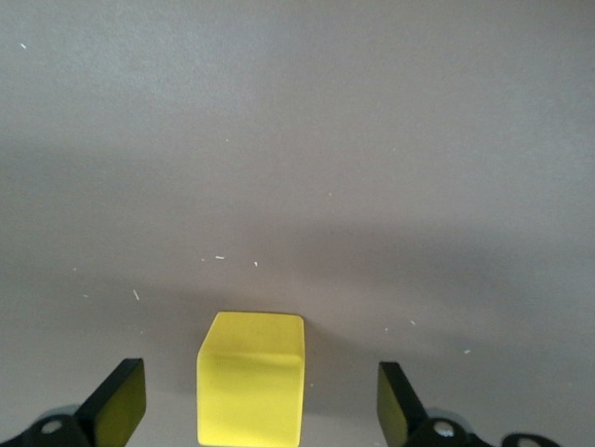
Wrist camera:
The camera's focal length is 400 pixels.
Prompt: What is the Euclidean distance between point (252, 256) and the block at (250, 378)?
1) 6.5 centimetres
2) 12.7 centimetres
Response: 1)

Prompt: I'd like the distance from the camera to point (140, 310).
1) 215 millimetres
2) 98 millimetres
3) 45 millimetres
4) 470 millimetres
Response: 1)

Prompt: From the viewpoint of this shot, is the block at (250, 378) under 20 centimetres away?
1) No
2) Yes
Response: 2)

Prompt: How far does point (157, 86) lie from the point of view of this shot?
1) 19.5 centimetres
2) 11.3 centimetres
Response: 1)

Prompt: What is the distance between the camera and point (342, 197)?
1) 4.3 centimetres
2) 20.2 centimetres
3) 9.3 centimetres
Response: 2)

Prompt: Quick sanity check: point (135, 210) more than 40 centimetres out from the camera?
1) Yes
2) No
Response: 2)

